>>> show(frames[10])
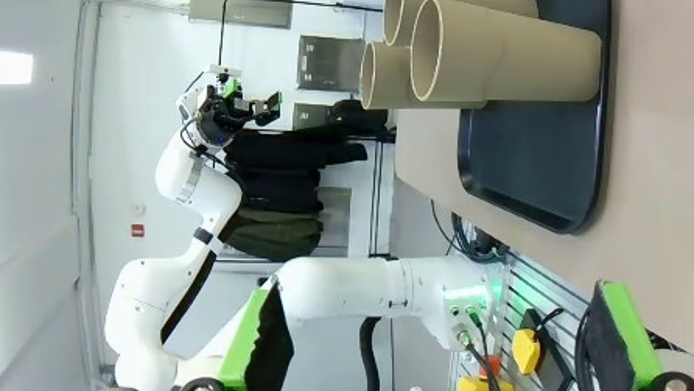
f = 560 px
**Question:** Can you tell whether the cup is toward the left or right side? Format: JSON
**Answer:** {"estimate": "right"}

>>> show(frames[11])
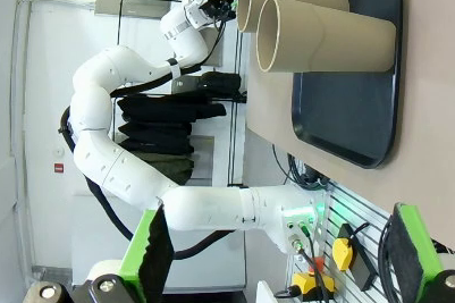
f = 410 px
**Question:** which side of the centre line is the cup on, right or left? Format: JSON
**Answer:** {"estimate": "right"}

